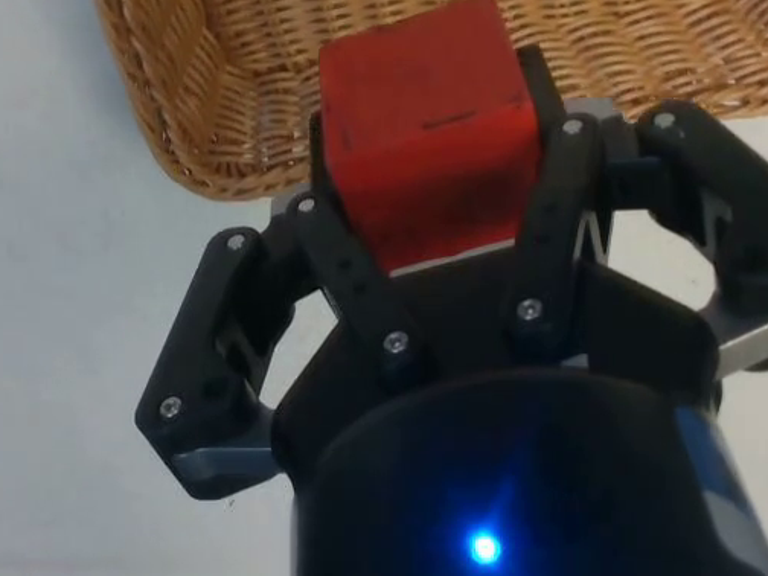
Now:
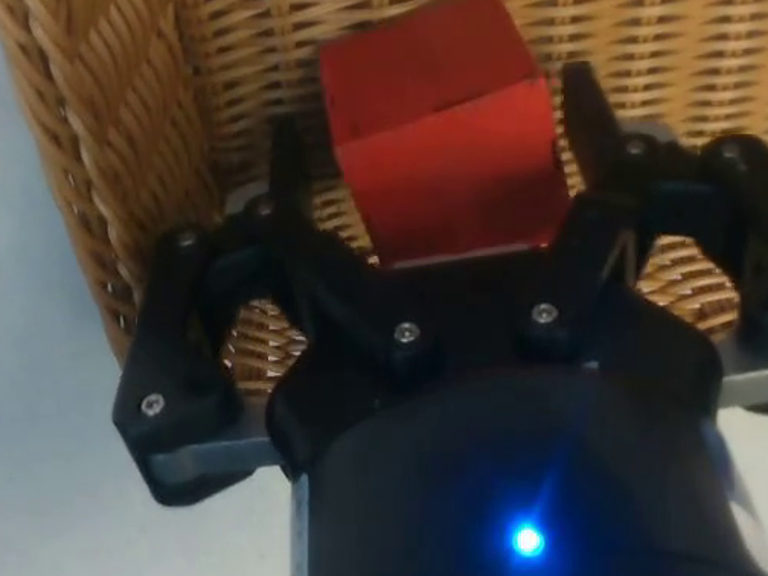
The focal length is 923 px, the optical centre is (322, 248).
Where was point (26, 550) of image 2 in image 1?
[78, 332]
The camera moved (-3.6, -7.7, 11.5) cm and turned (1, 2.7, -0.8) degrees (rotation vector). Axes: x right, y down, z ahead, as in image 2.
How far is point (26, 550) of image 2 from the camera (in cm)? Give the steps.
Same point in image 1: (78, 332)
Lens distortion: small
With the camera's turn undone = (78, 332) rotated by (-1, -2.7, 0.8) degrees = (29, 346)
Shift in y = 346 − 550 = -204 px
Pixels from centre = 346 − 248 = 98 px
Depth = (focal length × move down − pixels from centre × move ahead) / shift = (923 × (-7.7) − 98 × 11.5) / (-204) = (-7107.1 − 1127) / (-204) = -8234.1 / (-204) = 40.4 cm
